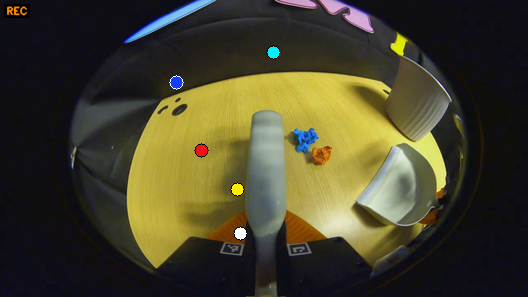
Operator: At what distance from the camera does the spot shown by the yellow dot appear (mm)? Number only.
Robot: 191
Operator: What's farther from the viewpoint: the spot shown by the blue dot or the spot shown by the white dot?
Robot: spot shown by the blue dot
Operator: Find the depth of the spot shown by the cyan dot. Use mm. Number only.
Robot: 275
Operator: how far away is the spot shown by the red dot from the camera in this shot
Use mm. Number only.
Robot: 232
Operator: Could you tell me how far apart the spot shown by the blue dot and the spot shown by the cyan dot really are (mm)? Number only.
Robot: 315
